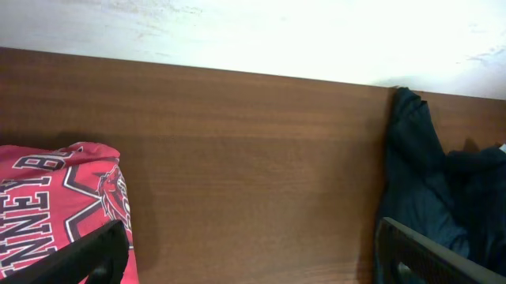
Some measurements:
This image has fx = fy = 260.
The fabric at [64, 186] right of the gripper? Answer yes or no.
no
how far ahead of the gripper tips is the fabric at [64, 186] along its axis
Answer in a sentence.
Depth-wise, along the approach, the fabric at [64, 186] lies in front of the fingers by 17.8cm.
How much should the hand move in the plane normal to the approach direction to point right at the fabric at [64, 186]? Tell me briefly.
It's 22.6cm left and 10.9cm down in the gripper's frame.
